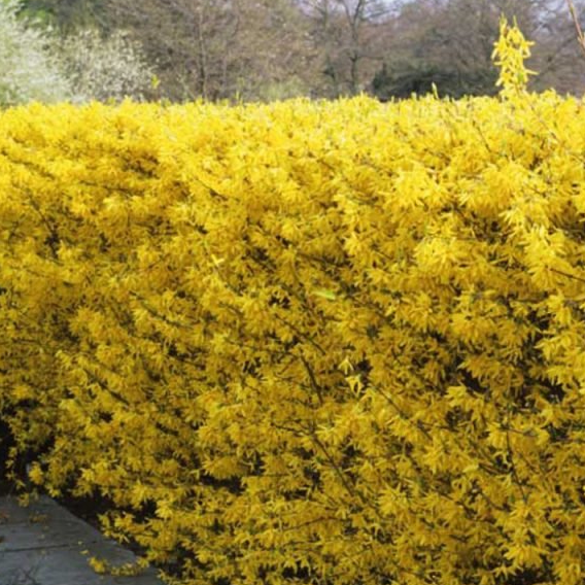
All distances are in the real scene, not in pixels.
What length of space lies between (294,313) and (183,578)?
1.82 metres

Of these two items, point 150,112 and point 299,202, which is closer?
point 299,202

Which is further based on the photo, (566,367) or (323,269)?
(323,269)

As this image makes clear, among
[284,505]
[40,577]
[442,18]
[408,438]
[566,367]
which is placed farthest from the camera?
[442,18]

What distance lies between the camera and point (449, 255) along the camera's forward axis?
3.43 metres

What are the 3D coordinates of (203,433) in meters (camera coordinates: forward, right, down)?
(5.01, -0.35, 0.55)

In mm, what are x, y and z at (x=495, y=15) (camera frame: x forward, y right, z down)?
(36933, 5836, -7918)

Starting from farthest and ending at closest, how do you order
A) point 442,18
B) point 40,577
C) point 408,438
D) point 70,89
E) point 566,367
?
point 442,18 → point 70,89 → point 40,577 → point 408,438 → point 566,367

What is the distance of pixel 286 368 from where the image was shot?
463 cm

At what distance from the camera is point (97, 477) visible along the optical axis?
20.4 feet

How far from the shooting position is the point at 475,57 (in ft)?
119

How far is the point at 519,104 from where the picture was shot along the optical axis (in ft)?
11.7

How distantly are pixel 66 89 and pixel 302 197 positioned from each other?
70.1 feet

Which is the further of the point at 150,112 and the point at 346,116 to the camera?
the point at 150,112

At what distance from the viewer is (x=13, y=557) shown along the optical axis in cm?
634

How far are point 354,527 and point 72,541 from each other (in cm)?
275

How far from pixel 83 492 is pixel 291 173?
3.03 m

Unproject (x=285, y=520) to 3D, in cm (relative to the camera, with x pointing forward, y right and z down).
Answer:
(461, -3, 83)

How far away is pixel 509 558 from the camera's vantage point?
3554 mm

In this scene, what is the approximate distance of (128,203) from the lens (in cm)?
588

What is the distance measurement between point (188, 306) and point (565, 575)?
2500 millimetres

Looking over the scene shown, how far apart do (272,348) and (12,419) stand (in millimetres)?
3387

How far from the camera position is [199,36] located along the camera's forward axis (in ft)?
102
